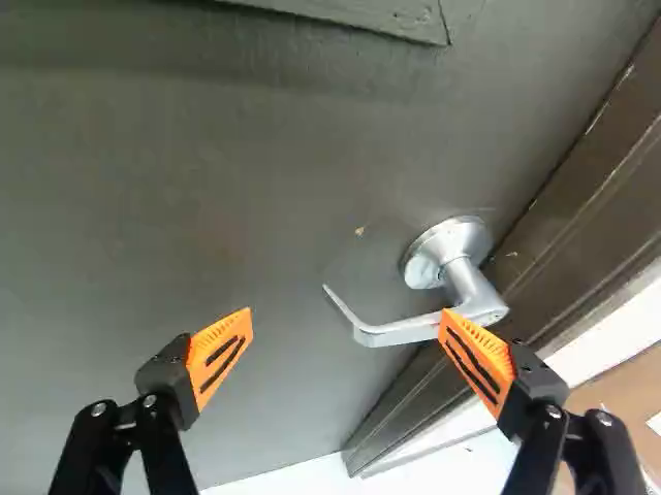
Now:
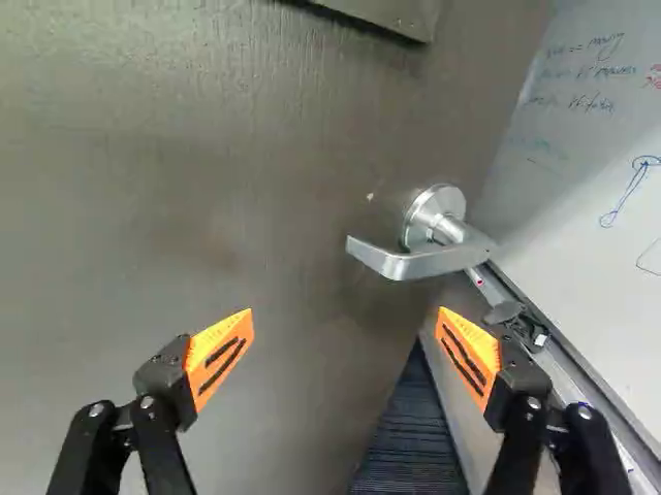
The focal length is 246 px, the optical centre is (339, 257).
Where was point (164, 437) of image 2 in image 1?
on the gripper
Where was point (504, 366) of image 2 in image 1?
on the gripper
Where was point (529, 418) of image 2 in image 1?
on the gripper
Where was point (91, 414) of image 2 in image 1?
on the gripper
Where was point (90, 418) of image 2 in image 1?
on the gripper
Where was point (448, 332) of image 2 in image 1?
on the gripper
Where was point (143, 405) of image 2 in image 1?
on the gripper
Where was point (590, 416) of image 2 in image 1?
on the gripper
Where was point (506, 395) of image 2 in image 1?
on the gripper
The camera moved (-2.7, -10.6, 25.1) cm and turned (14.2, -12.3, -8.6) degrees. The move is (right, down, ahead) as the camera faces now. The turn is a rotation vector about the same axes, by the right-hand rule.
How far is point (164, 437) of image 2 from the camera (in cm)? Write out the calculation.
In image 1: it moves with the camera, so can't triangulate
Depth: about 8.9 cm
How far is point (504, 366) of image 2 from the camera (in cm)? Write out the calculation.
In image 1: it moves with the camera, so can't triangulate
Depth: about 11.9 cm
